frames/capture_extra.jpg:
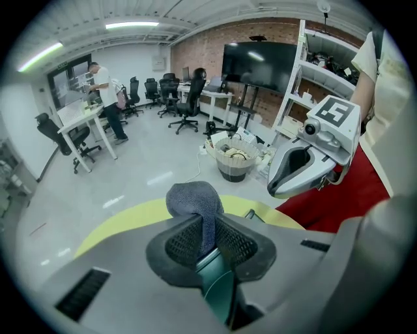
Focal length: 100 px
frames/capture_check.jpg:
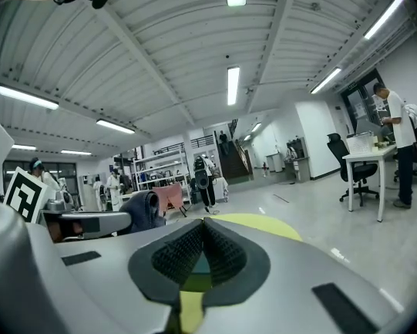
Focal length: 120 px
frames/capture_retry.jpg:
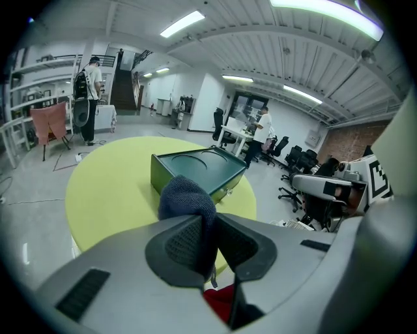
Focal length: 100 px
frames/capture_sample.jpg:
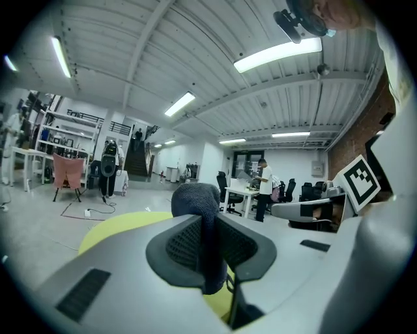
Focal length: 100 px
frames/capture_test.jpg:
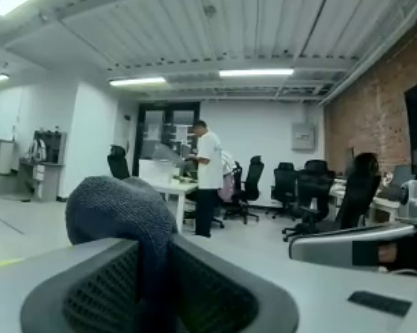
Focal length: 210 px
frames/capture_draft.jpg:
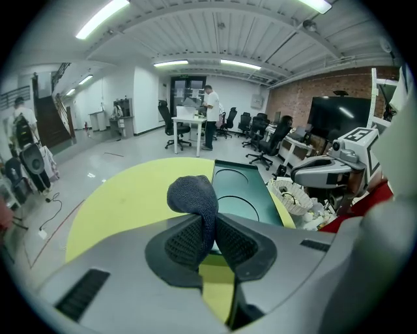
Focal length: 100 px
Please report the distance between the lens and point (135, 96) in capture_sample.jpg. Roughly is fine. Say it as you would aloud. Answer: Two hundred twenty-three centimetres.
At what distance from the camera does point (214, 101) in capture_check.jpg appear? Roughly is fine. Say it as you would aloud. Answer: Three hundred twelve centimetres.
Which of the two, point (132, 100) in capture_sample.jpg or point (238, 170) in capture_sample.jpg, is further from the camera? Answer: Point (238, 170) in capture_sample.jpg.
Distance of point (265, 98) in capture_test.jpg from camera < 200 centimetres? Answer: No.
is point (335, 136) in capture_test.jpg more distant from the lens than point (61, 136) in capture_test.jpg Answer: Yes.
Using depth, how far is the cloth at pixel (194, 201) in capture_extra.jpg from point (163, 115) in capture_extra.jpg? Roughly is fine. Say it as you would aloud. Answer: Three hundred twenty-five centimetres.
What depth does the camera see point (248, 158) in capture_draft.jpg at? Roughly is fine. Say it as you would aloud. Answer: Two hundred forty-two centimetres.
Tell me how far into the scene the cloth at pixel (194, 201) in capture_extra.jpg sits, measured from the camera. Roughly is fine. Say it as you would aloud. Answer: Ten centimetres.
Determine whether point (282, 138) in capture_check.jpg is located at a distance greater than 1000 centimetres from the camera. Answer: No.
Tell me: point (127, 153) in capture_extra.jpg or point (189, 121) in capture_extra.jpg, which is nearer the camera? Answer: Point (127, 153) in capture_extra.jpg.
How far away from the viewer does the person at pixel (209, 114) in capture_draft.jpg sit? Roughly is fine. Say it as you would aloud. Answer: Two hundred fourteen centimetres.
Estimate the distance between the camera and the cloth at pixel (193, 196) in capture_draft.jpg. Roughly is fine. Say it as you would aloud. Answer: Ten centimetres.
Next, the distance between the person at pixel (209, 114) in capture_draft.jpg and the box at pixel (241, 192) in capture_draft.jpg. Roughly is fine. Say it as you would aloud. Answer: Two hundred twenty-nine centimetres.
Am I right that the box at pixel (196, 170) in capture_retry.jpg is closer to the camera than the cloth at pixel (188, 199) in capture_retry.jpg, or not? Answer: No.
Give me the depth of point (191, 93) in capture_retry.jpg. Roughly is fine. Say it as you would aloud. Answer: Three hundred forty centimetres.
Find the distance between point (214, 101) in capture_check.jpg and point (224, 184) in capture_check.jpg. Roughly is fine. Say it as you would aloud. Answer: Two hundred forty centimetres.
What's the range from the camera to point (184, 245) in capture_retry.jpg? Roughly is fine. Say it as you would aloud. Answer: Eight centimetres.
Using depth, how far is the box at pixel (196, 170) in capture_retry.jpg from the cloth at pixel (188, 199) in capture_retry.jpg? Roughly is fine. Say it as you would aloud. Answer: Twelve centimetres.
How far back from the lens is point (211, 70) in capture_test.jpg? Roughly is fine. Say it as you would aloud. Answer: Three hundred seventy-one centimetres.
